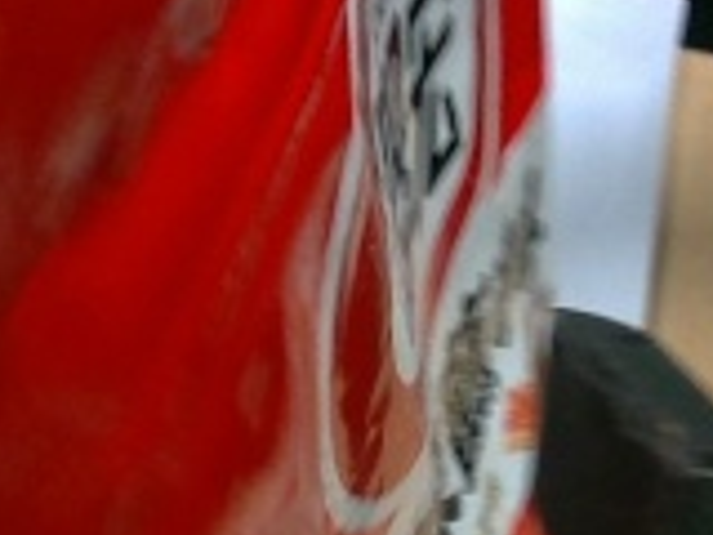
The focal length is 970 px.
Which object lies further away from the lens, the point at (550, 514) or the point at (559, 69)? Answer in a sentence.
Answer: The more distant is the point at (559, 69).
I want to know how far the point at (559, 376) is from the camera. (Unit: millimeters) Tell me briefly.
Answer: Close to 97 millimeters.
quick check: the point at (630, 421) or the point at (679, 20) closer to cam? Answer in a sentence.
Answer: I'd say the point at (630, 421).
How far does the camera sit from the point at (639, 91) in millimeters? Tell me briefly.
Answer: 415 millimeters, roughly.
